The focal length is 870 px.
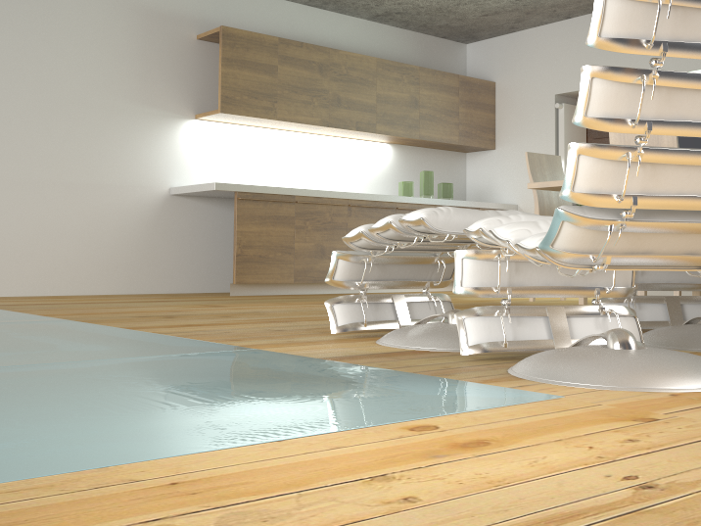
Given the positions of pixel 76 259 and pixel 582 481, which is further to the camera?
pixel 76 259

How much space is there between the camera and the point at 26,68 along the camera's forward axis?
5.84m

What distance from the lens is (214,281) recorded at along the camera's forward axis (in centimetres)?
681

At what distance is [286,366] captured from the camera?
2.19m

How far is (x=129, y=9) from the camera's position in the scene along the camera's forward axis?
20.7ft

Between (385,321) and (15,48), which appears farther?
(15,48)

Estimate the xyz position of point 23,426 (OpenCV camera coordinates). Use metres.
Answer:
(-0.52, 0.26, 1.40)

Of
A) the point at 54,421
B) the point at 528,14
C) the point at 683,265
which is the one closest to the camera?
the point at 54,421

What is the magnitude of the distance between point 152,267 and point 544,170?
2938mm

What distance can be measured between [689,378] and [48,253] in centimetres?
496

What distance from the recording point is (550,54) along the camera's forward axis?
7847mm

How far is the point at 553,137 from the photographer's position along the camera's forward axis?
7.83 meters

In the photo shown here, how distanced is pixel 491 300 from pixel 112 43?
3.29m

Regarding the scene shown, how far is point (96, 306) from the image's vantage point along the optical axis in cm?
480

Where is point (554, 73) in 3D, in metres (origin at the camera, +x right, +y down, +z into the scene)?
(1.86, -1.72, 7.82)

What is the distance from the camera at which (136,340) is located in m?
2.84

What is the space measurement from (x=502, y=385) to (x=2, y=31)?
16.4ft

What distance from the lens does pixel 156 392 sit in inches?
69.3

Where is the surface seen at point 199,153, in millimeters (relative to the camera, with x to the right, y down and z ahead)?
(-1176, -853, 6703)

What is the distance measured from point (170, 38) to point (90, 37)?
2.12 ft

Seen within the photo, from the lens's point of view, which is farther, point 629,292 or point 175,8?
point 175,8

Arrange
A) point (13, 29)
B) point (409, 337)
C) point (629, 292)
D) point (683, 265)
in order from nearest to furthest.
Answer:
point (683, 265), point (629, 292), point (409, 337), point (13, 29)

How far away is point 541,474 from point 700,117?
1009 millimetres
